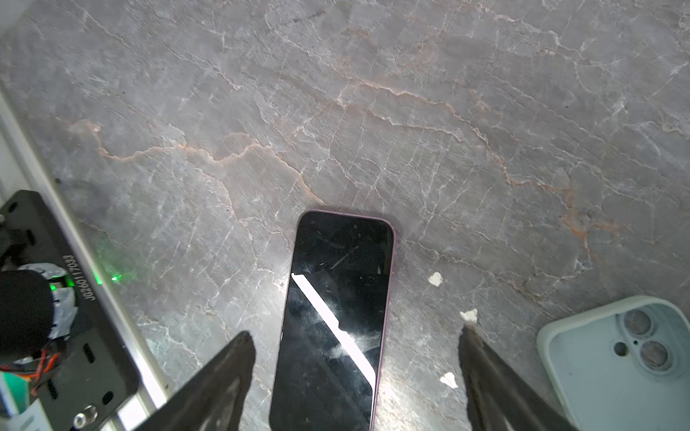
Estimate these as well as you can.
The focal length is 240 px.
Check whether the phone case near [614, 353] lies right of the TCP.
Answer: yes
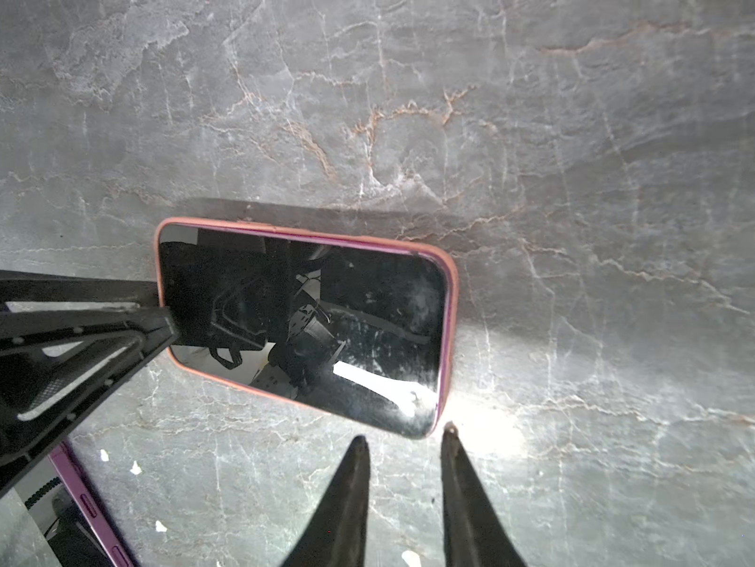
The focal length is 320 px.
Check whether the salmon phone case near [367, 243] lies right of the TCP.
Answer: no
